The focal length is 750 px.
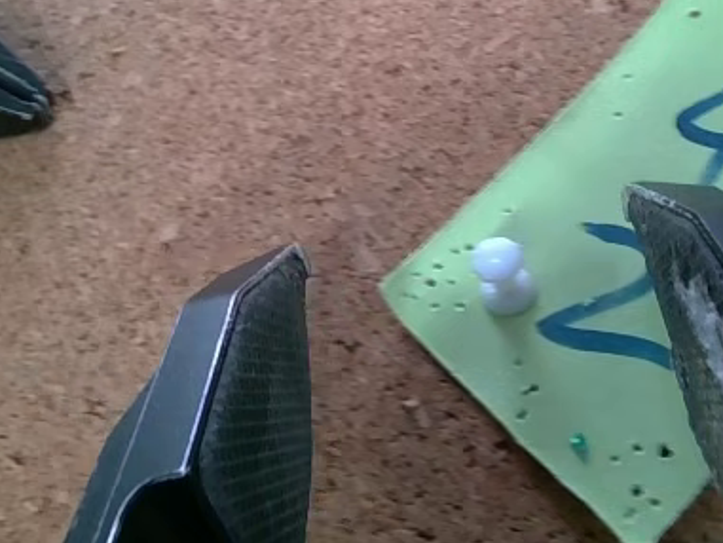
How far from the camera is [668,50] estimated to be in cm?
13.1

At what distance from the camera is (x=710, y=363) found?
0.258ft

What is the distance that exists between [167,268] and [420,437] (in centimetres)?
5.4

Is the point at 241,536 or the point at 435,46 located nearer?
the point at 241,536

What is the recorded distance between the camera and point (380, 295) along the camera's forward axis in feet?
0.414

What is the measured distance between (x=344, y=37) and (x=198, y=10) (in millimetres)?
34

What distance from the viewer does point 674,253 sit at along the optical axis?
0.090 m

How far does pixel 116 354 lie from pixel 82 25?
3.07 inches

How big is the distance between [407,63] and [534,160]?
0.034 m

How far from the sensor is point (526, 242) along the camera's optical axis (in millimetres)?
124

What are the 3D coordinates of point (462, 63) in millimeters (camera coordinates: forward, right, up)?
(143, 20, 41)

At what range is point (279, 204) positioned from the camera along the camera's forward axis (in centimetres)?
13.6

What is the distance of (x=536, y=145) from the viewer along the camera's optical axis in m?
0.131

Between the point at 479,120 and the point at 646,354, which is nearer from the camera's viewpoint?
the point at 646,354

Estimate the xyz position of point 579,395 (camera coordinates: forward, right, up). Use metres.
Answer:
(0.113, 0.033, -0.019)

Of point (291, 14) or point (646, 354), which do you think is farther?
point (291, 14)

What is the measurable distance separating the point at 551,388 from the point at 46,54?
12.5cm

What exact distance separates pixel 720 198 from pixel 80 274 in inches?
4.17

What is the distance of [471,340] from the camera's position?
0.393 feet

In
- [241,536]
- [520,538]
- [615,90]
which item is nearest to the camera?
[241,536]

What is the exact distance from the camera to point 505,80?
0.456ft

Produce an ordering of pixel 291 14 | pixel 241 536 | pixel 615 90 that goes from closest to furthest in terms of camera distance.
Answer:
1. pixel 241 536
2. pixel 615 90
3. pixel 291 14

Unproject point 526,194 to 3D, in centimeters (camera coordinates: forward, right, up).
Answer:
(12.7, 2.9, 1.3)
